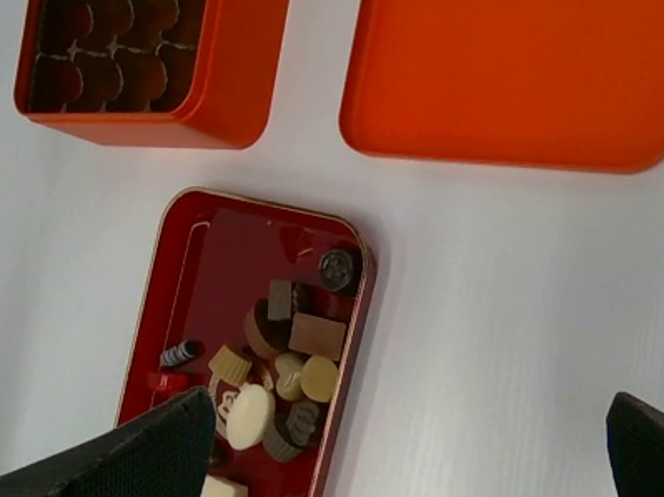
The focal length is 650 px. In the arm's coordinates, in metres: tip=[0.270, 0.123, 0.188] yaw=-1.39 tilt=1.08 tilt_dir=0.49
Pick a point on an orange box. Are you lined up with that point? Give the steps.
Orange box: pixel (157, 24)
Spot straight below the gripper: (598, 406)
Offset right in the image ≈ -0.247 m
Offset up in the image ≈ 0.231 m
Image right, in the arm's axes = (cos(yaw), sin(yaw)) = (cos(-1.39), sin(-1.39)) = (0.180, -0.984)
Image up, in the arm's axes = (-sin(yaw), cos(yaw)) = (0.984, 0.180)
Move = offset right * image right + offset up * image up = -0.247 * (0.180, -0.984) + 0.231 * (0.984, 0.180) = (0.183, 0.285) m
New position = tip + move = (0.270, 0.123) + (0.183, 0.285) = (0.453, 0.408) m
Distance to move = sqrt(0.183^2 + 0.285^2) = 0.339 m
Lined up (within 0.02 m)? 0.339 >= 0.02, so no
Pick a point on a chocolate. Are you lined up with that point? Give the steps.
Chocolate: pixel (315, 336)
Spot straight below the gripper: (598, 406)
Offset right in the image ≈ -0.148 m
Offset up in the image ≈ 0.037 m
Image right, in the arm's axes = (cos(yaw), sin(yaw)) = (cos(-1.39), sin(-1.39)) = (0.180, -0.984)
Image up, in the arm's axes = (-sin(yaw), cos(yaw)) = (0.984, 0.180)
Move = offset right * image right + offset up * image up = -0.148 * (0.180, -0.984) + 0.037 * (0.984, 0.180) = (0.010, 0.152) m
New position = tip + move = (0.270, 0.123) + (0.010, 0.152) = (0.280, 0.275) m
Distance to move = sqrt(0.010^2 + 0.152^2) = 0.152 m
Lined up (within 0.02 m)? 0.152 >= 0.02, so no
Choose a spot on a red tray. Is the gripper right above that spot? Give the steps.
Red tray: pixel (223, 245)
Spot straight below the gripper: (598, 406)
Offset right in the image ≈ -0.234 m
Offset up in the image ≈ 0.102 m
Image right, in the arm's axes = (cos(yaw), sin(yaw)) = (cos(-1.39), sin(-1.39)) = (0.180, -0.984)
Image up, in the arm's axes = (-sin(yaw), cos(yaw)) = (0.984, 0.180)
Move = offset right * image right + offset up * image up = -0.234 * (0.180, -0.984) + 0.102 * (0.984, 0.180) = (0.058, 0.249) m
New position = tip + move = (0.270, 0.123) + (0.058, 0.249) = (0.328, 0.372) m
Distance to move = sqrt(0.058^2 + 0.249^2) = 0.256 m
Lined up (within 0.02 m)? 0.256 >= 0.02, so no
